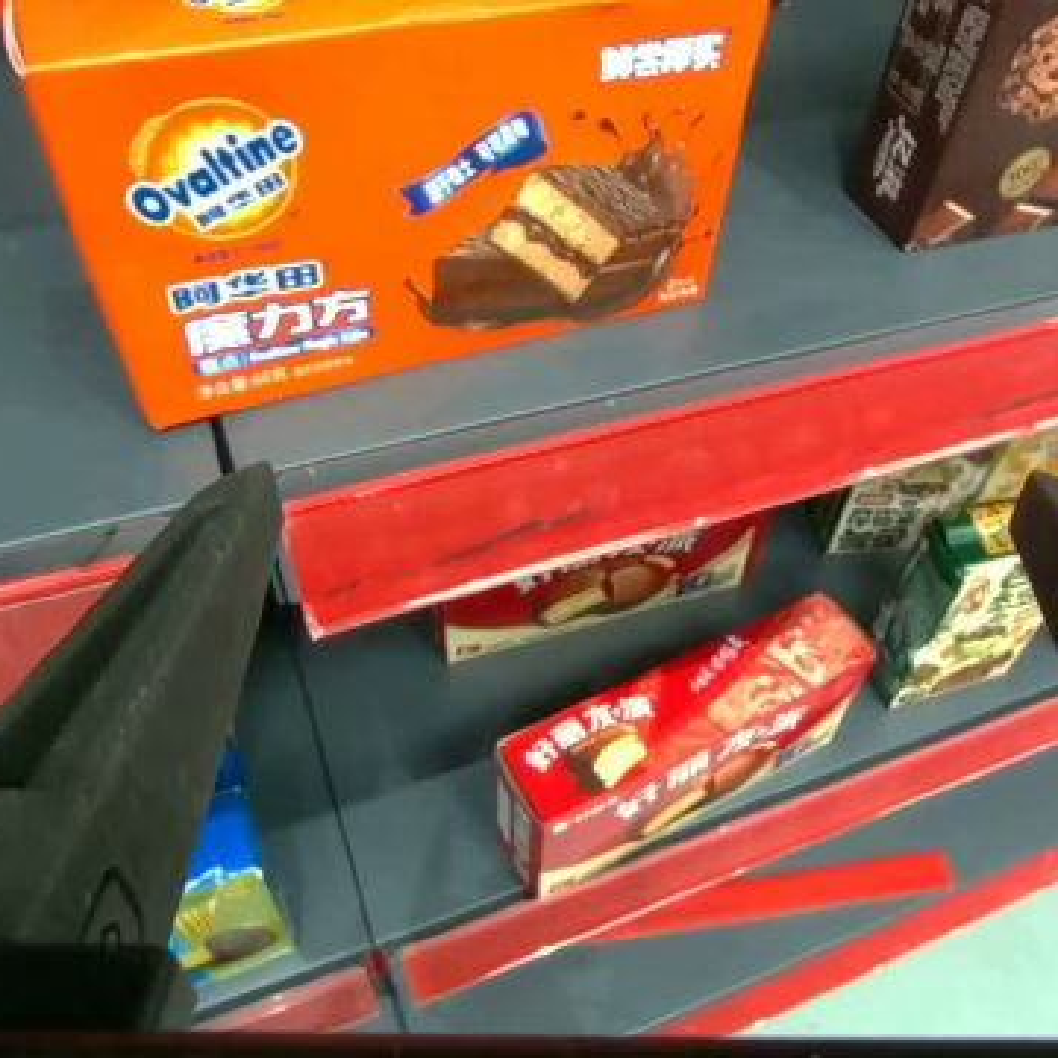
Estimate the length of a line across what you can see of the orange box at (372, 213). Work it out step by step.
True size ≈ 16.8 cm
Edge pixels: (69, 213), (721, 213)
Size in the image = 721 - 69 = 652 px
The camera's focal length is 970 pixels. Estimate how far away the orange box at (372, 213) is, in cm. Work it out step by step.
Distance from the camera = focal length * true size / size in the image = 970 * 16.8 / 652 = 25.0 cm
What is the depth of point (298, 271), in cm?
23.8
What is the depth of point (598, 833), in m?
0.526
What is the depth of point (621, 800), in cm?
51.4
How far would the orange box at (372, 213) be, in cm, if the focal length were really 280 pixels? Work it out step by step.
Distance from the camera = focal length * true size / size in the image = 280 * 16.8 / 652 = 7.2 cm
